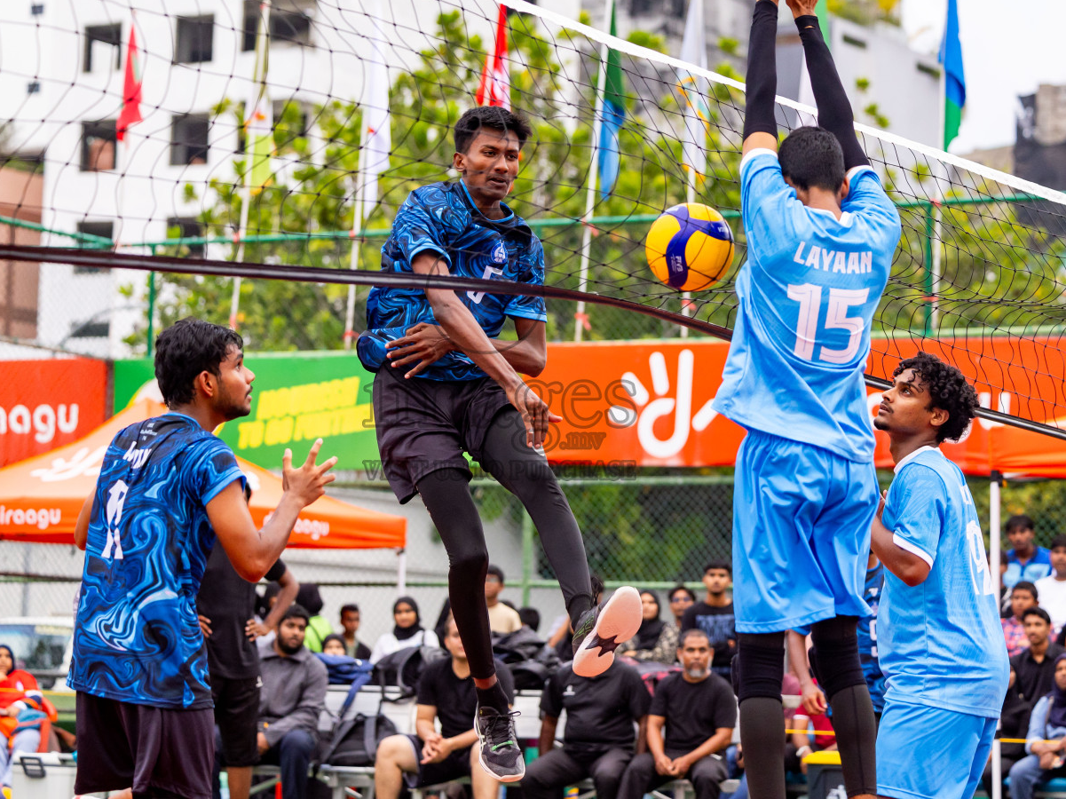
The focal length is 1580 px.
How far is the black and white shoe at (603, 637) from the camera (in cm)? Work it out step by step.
Edge pixels: (635, 588), (573, 670)
Actual span across the view ≈ 33.2 cm
Span in pixels = sqrt((635 - 573)^2 + (670 - 588)^2) = 103 px
Depth = focal length * actual span / span in pixels = 1580 * 33.2 / 103 = 509.3 cm
